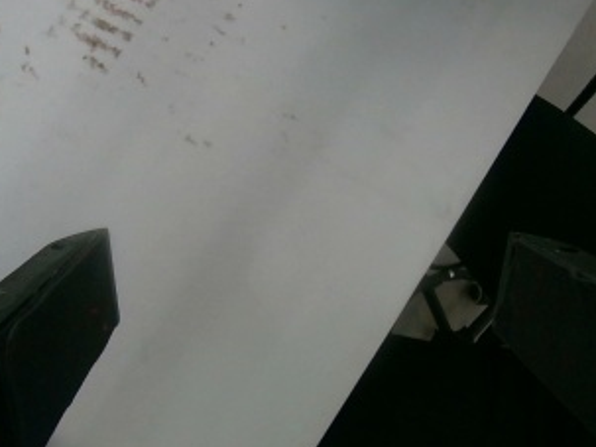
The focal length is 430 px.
### I'd like the distance from the camera to the spot at column 445, row 48.
278 mm

### Estimate the camera's range to the spot at column 262, row 2.
247 mm

### Find the depth of the spot at column 164, row 136.
232 mm

